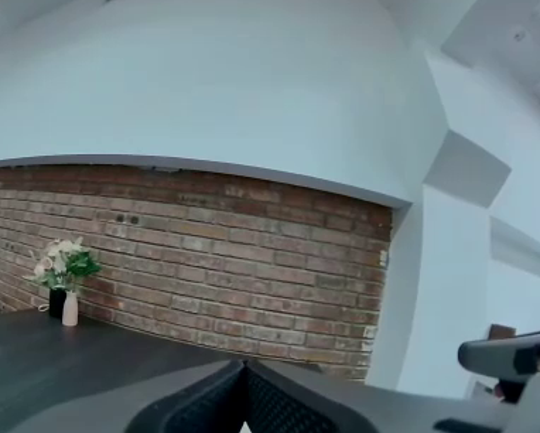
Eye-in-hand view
Query: Tell me the distance from the camera to the point at [232, 347]. Use centimetres. Format: JSON
Result: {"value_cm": 69.8}
Query: Tell me the distance from the camera to the point at [419, 360]. Use centimetres. Format: JSON
Result: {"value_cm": 57.0}
Query: Tell me the distance from the camera to the point at [372, 203]. Use centimetres. Format: JSON
Result: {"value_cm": 89.0}
Query: Tell me the distance from the camera to the point at [330, 297]. Use centimetres. Format: JSON
Result: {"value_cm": 78.1}
Query: Tell me the distance from the camera to the point at [126, 249]. Use centimetres. Format: JSON
Result: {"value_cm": 74.2}
Query: Tell me the distance from the camera to the point at [85, 232]. Use centimetres. Format: JSON
Result: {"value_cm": 73.7}
Query: Kindly provide the distance between the point at [372, 203] and the point at [85, 232]. Use centimetres. Format: JSON
Result: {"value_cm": 126.0}
Query: Check: the point at [392, 82] nearer than 50 cm to camera? Format: JSON
Result: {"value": false}
